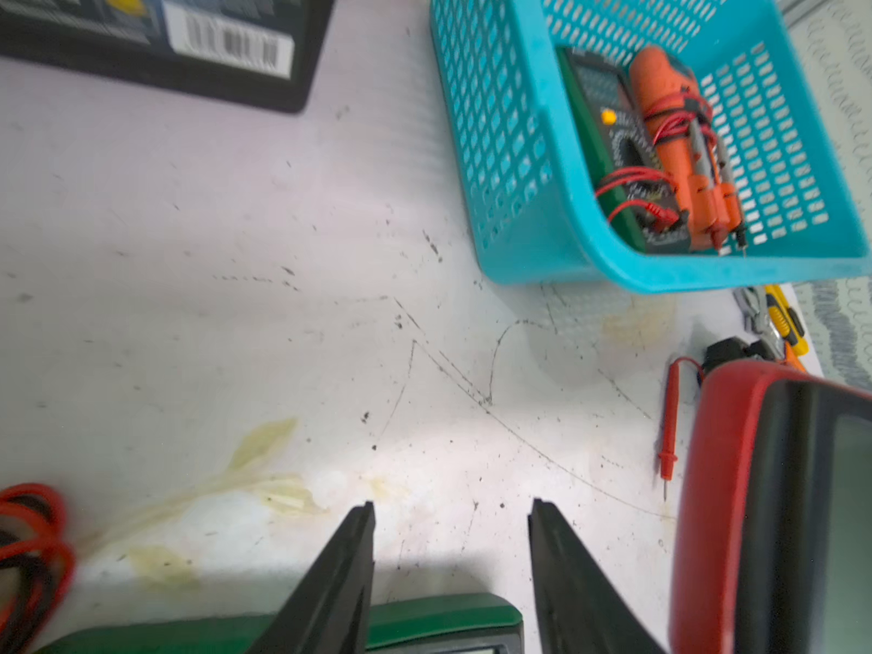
Prompt: If every pixel's x were replaced by width minus x, which side would the green multimeter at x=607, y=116 land on, right or left?
Response: left

Prompt: Judged from the camera's view, is the sentence 'the green multimeter is not on the gripper's right' false or true?
Response: false

